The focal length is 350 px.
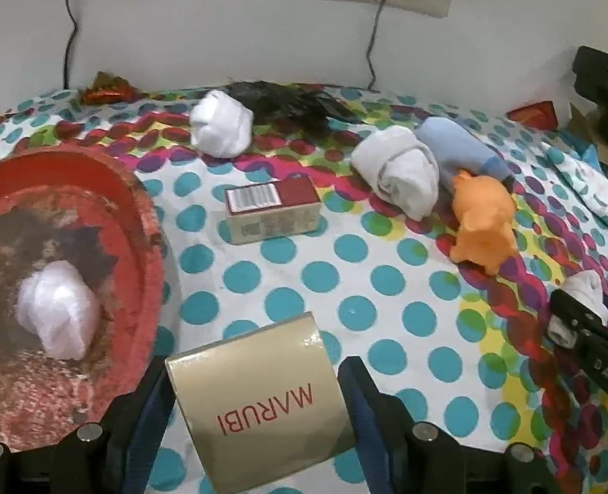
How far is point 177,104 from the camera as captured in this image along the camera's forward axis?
0.354 m

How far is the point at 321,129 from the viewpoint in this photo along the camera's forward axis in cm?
33.2

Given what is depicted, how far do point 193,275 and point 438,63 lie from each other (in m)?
0.370

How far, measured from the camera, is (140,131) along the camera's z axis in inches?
12.50

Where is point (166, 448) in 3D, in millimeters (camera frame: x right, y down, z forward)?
(-69, 105, 151)

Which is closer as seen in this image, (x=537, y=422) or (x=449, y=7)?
(x=537, y=422)

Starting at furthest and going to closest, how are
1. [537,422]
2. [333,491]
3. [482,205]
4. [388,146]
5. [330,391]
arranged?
[388,146], [482,205], [537,422], [333,491], [330,391]

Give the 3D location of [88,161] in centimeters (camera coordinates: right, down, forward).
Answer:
(-16.9, -7.2, 23.9)

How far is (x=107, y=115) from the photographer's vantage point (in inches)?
13.26

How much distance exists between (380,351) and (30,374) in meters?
0.219

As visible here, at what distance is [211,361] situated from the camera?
87 mm

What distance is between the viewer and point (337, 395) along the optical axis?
9.2cm

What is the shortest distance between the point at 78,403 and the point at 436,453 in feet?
0.615

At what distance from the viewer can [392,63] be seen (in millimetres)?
370

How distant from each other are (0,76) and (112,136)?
24.8 centimetres

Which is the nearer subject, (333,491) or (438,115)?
(333,491)

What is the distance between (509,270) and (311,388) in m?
0.226

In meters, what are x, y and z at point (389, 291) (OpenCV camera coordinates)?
(0.056, 0.028, 0.225)

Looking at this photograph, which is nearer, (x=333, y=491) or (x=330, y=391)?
(x=330, y=391)

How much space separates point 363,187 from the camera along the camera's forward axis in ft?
0.933

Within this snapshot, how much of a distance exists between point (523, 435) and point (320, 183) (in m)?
0.238

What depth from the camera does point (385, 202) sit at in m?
0.277

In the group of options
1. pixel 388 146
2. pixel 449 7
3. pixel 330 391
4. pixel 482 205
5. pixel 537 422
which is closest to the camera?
pixel 330 391
